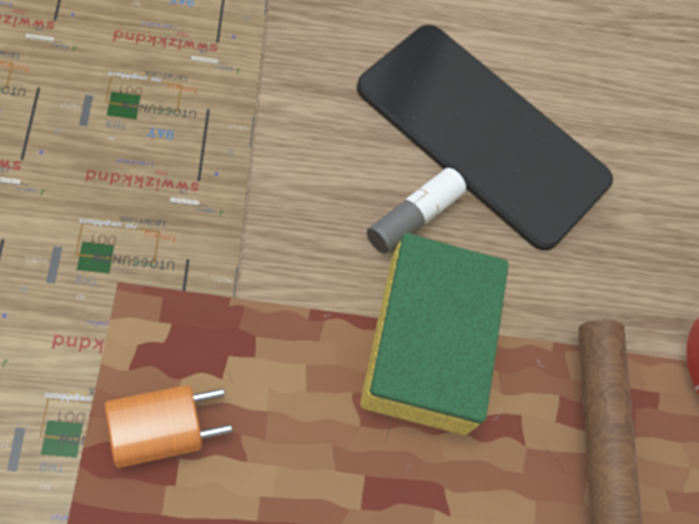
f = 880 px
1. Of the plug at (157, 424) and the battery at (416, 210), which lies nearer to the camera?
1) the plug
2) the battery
1) the plug
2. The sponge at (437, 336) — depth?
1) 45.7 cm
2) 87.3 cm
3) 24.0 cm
1) 45.7 cm
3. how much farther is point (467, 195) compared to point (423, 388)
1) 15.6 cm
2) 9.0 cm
2) 9.0 cm
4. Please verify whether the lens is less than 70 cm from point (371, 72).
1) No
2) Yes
2) Yes
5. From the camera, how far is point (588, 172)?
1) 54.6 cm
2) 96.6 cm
1) 54.6 cm
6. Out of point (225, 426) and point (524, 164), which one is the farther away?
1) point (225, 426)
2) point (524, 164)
2) point (524, 164)
